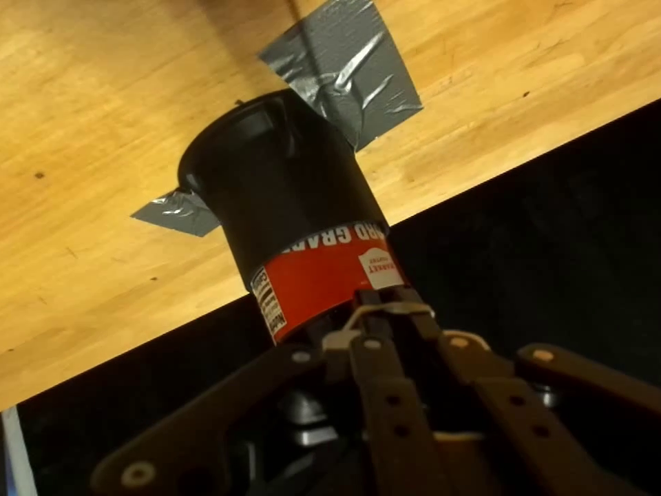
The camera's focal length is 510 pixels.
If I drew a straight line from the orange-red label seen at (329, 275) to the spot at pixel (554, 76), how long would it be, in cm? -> 23 cm
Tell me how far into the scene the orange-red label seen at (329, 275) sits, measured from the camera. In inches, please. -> Somewhere near 9 in.
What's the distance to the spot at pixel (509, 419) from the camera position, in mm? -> About 94 mm from the camera.
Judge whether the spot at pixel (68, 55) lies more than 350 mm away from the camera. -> No
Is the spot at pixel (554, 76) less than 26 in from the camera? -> Yes
